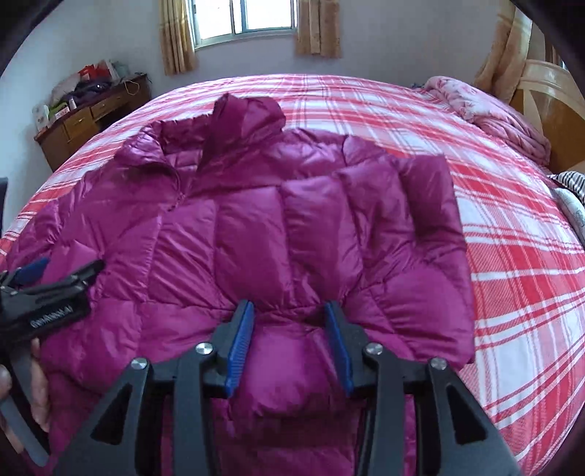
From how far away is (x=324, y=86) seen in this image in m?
0.593

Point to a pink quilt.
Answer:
(497, 116)

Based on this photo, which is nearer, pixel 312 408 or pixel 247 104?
pixel 312 408

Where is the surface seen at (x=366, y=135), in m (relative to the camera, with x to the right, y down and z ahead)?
(0.121, -0.172, 0.291)

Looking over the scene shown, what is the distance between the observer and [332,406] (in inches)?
3.15

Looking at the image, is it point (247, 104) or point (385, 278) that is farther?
point (247, 104)

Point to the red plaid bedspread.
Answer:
(512, 256)

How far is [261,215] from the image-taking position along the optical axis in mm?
140

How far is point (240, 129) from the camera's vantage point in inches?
7.59

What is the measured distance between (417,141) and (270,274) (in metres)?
0.344

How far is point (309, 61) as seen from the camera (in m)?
1.379

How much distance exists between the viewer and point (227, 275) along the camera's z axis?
0.123m

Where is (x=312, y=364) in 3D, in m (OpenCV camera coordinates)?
(0.012, 0.052, 0.092)

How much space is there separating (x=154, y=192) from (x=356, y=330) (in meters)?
0.218

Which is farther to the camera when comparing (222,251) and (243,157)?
(243,157)

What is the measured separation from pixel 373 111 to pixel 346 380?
1.648 feet

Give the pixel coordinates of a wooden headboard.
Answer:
[548,106]

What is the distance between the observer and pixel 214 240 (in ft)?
0.439

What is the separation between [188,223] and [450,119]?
0.745m

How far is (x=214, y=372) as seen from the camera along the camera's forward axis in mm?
65
